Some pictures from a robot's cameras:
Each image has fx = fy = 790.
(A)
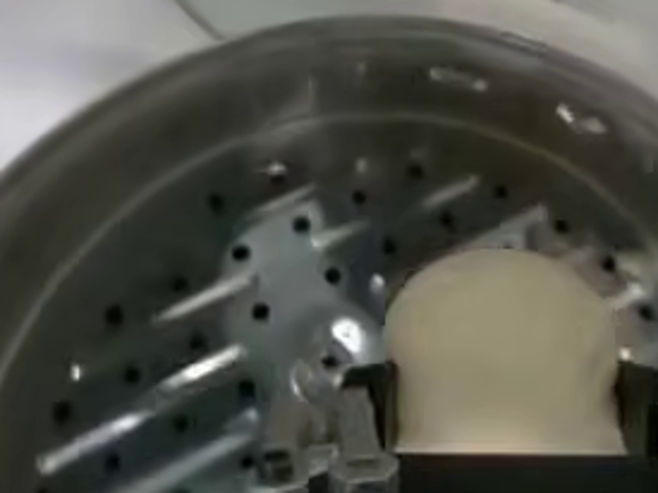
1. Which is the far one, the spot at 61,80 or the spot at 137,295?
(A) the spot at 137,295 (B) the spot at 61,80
B
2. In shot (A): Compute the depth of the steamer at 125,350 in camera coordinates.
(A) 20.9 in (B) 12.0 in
B
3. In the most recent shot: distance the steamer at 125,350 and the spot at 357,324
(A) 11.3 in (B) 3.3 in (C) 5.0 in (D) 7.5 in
B
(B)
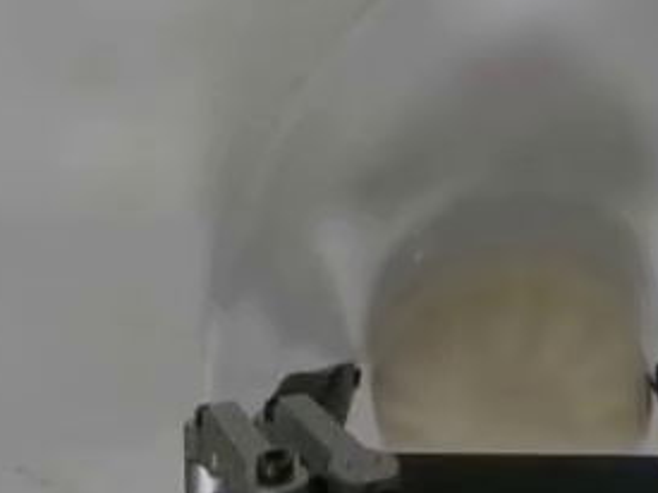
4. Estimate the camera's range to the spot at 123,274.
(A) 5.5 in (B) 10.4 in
B
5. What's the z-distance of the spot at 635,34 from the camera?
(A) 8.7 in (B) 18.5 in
A
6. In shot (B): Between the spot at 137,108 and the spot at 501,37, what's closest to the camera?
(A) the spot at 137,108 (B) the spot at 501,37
B
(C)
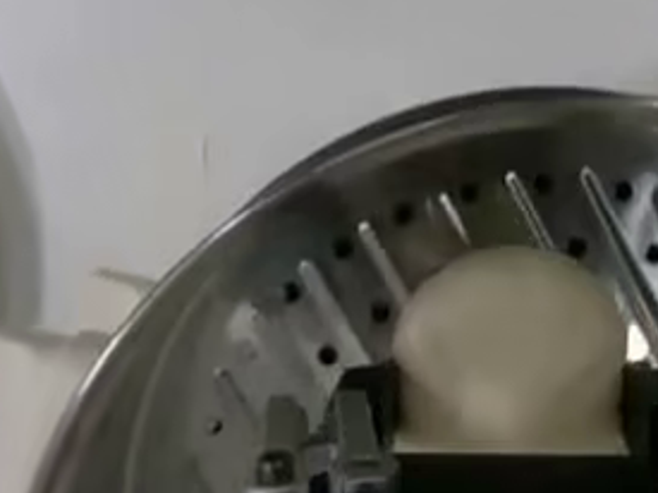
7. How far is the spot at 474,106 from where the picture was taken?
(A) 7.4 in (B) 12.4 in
A
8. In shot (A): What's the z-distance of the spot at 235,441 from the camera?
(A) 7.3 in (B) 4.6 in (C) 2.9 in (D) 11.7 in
D
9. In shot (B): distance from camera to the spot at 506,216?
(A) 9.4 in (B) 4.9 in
A
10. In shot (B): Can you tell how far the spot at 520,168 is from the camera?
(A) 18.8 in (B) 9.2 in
B
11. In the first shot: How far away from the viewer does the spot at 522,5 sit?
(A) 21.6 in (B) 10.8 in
B
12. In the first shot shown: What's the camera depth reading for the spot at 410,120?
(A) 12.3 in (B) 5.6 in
A
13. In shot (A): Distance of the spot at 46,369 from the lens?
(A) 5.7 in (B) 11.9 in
B
